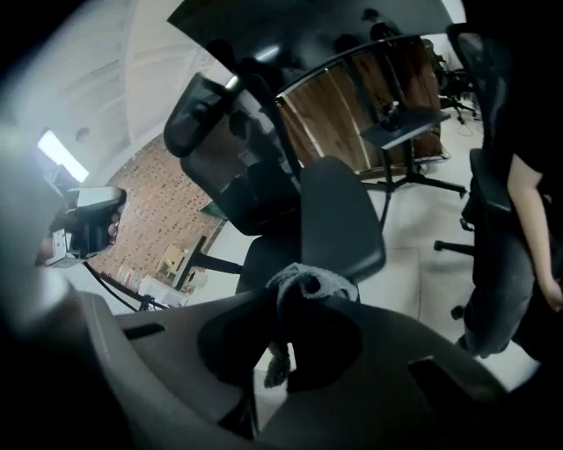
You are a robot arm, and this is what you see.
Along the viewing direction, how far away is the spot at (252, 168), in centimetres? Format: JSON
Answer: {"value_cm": 46.6}
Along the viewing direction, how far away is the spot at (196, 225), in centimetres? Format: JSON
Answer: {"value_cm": 254.8}
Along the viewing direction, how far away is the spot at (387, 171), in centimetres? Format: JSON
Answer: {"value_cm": 75.1}
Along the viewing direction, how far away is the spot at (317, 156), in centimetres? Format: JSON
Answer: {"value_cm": 114.5}
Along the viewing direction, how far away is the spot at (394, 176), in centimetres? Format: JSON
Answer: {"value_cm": 97.3}
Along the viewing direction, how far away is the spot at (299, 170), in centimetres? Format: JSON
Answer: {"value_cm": 43.9}
